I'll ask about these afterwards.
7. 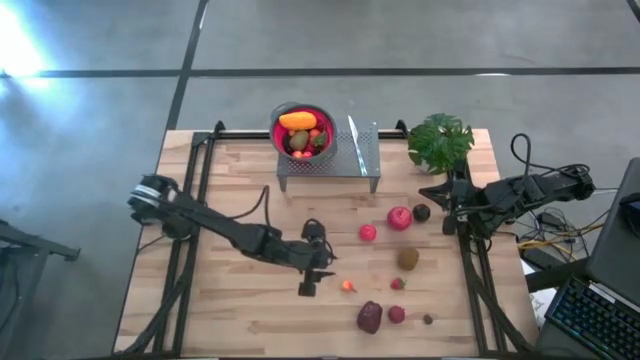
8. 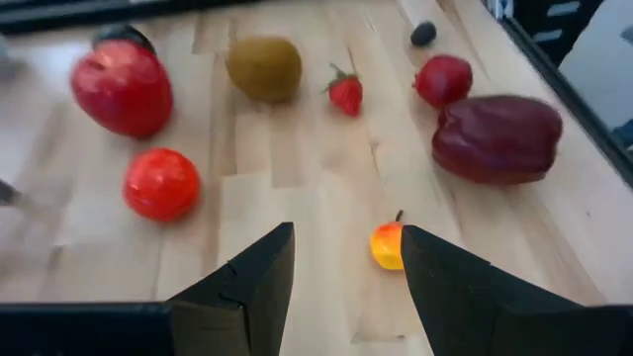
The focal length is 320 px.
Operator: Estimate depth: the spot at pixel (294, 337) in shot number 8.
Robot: 0.203 metres
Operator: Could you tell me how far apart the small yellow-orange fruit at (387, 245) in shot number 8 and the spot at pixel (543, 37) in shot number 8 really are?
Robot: 0.525 metres
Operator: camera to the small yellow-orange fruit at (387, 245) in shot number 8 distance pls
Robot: 0.207 metres
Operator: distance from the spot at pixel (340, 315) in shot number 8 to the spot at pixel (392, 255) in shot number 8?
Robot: 0.052 metres
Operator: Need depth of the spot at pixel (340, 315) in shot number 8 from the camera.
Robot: 0.209 metres
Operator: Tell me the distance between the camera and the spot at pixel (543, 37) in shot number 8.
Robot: 0.516 metres
